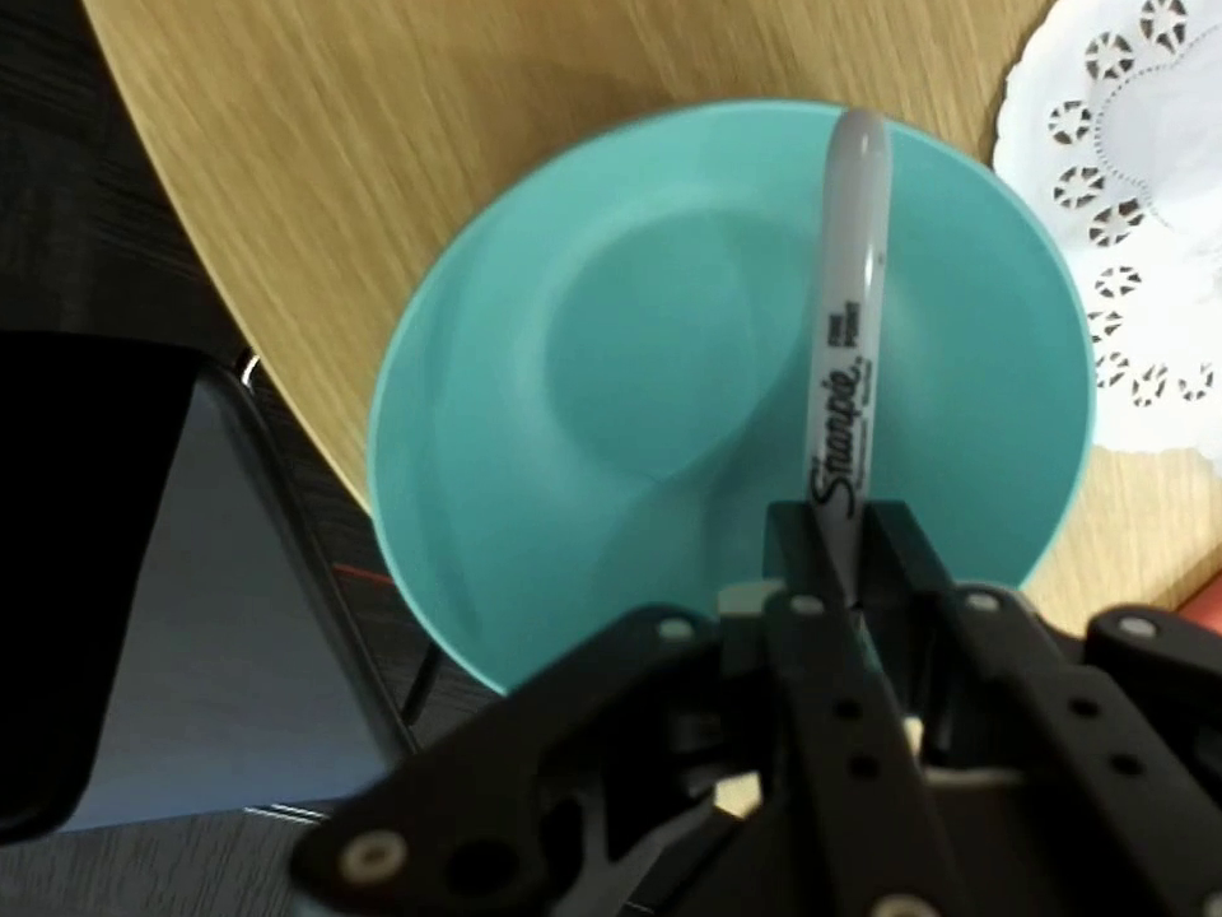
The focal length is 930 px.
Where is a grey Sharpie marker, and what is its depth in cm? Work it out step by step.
Position in the image: (859, 144)
Opposite edges: (813, 354), (876, 359)
Size in pixels = √((876 - 813)² + (359 - 354)²) = 63 px
True size ≈ 1.0 cm
Distance from the camera = focal length × true size / size in pixels = 930 × 1.0 / 63 = 14.8 cm
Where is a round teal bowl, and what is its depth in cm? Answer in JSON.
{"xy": [588, 412], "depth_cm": 27.0}
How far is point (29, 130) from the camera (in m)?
0.911
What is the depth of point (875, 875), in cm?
7.3
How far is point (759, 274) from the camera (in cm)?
25.7
